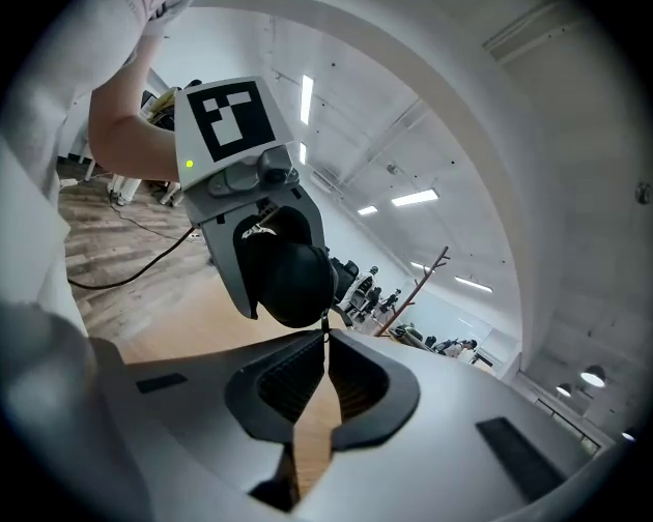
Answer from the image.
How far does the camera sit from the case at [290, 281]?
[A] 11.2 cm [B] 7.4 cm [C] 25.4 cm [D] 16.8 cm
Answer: A
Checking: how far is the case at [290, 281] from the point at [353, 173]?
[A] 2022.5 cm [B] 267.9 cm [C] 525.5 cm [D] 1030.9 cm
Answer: C
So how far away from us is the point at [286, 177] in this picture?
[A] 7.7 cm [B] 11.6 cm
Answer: B
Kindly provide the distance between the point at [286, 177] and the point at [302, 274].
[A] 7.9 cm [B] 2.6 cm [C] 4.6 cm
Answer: A
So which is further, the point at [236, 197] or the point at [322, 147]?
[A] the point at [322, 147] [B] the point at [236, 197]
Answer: A
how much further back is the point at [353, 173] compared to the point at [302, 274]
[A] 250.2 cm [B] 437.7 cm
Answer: B
